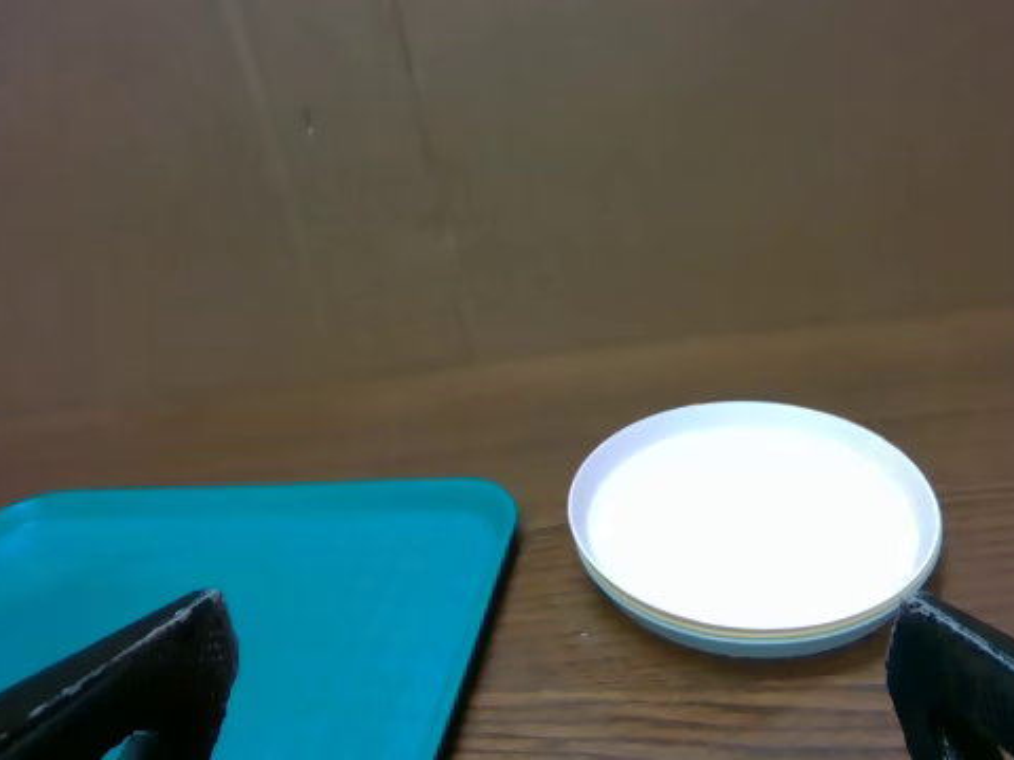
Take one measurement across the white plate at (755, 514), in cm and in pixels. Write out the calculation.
True size ~ 18.1 cm
Opposite edges: (571, 504), (939, 537)
Apparent size = sqrt((939 - 571)**2 + (537 - 504)**2) = 369 px
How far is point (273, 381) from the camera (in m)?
0.695
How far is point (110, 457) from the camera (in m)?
0.603
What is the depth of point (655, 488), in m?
0.407
